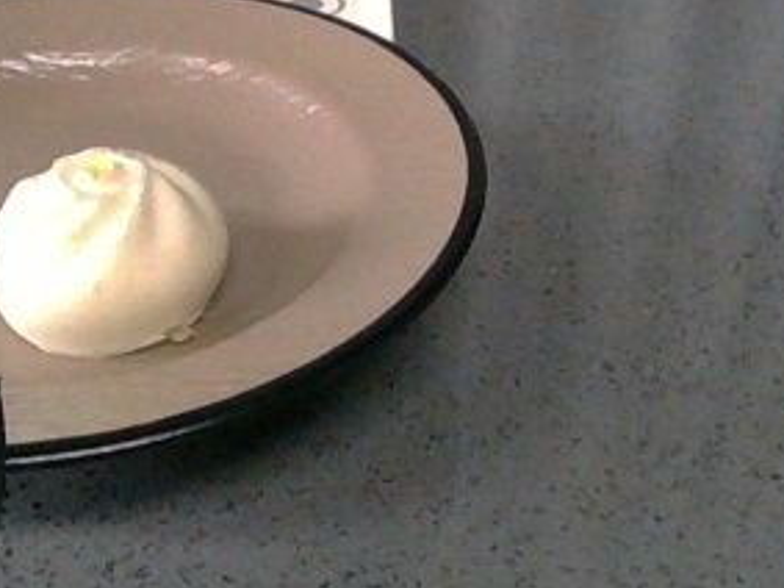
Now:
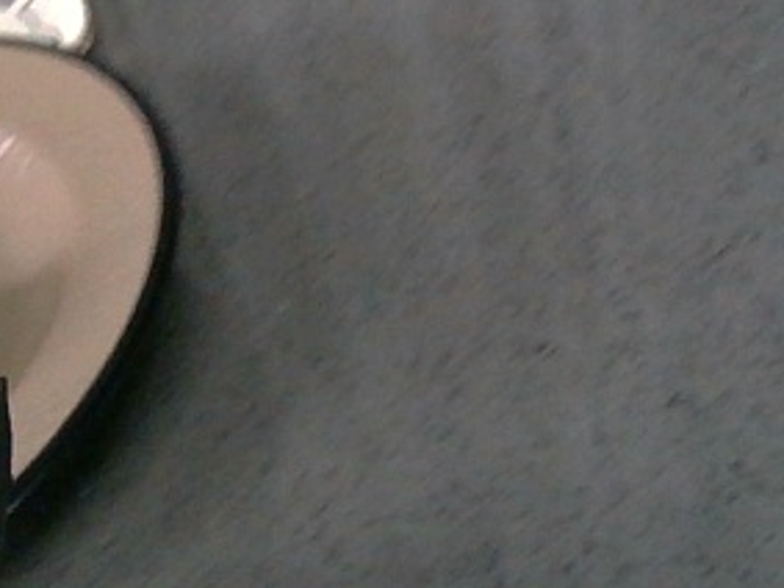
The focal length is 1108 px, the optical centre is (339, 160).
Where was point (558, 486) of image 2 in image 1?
out of view
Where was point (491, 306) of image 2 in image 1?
[731, 421]
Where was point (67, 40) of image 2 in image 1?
hidden
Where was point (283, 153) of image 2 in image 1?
[549, 218]
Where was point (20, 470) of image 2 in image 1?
[288, 368]
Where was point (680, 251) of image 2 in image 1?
out of view
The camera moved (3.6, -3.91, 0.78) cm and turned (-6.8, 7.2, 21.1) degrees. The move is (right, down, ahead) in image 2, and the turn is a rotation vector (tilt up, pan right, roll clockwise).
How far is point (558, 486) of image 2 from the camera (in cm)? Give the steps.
Match in image 1: out of view, so can't triangulate
Depth ≈ 24.4 cm
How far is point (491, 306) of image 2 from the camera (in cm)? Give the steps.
Match in image 1: (731, 421)
Lens distortion: small
Without the rotation = (731, 421) rotated by (6.8, -7.2, -21.1) degrees = (619, 156)
Shift in y = 156 - 306 = -150 px
Pixels from centre = 156 - 160 = -4 px
Depth = (focal length · move down - pixels from centre · move ahead) / shift = (1108 · (-3.91) - (-4) · 0.78) / (-150) = (-4332.28 - (-3.12)) / (-150) = -4329.16 / (-150) = 28.9 cm
